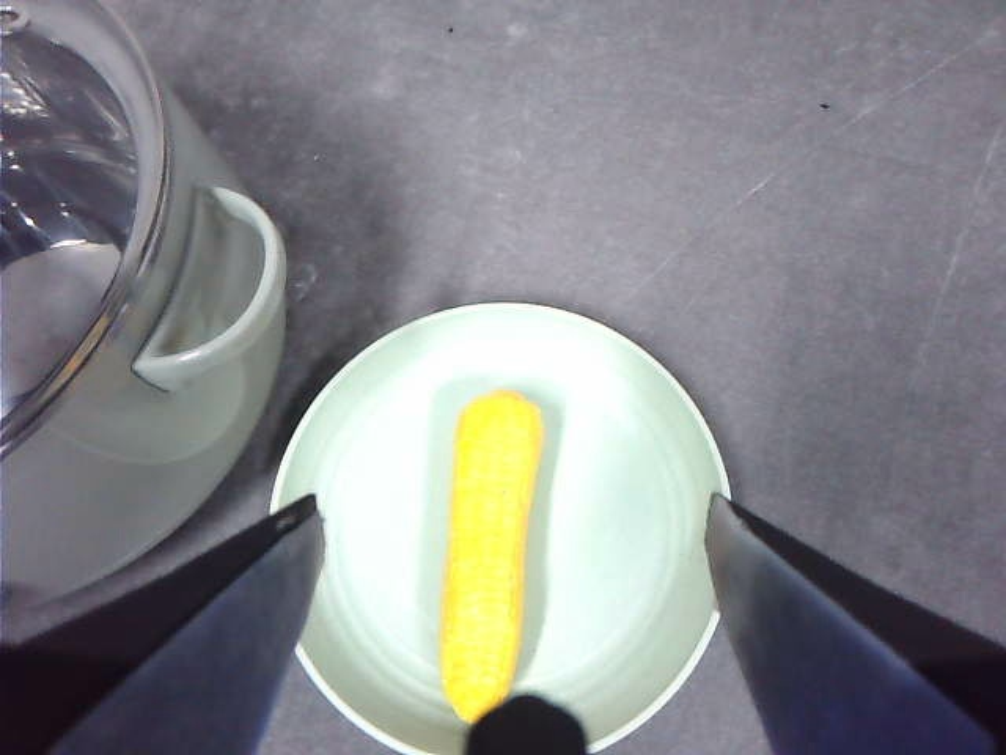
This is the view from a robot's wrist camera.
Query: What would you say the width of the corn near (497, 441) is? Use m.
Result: 0.031 m
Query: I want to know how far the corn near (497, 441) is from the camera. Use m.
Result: 0.306 m
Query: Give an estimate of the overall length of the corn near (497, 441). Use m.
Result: 0.135 m
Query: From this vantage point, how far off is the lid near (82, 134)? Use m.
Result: 0.327 m
